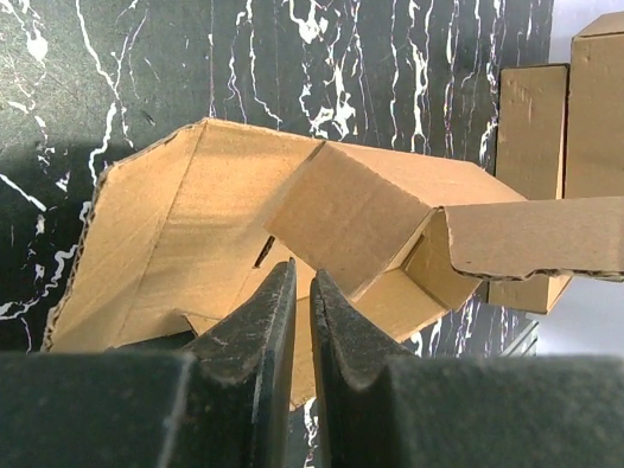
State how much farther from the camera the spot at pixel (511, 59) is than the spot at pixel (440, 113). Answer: Estimated 13.1 centimeters.
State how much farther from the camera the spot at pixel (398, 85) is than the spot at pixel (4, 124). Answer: Estimated 17.8 centimeters.
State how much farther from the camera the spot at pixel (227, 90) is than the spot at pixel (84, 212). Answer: Estimated 4.1 centimeters.
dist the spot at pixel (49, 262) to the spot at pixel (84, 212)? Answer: Around 2.0 centimeters.
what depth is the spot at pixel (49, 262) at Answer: 14.9 centimeters or so.
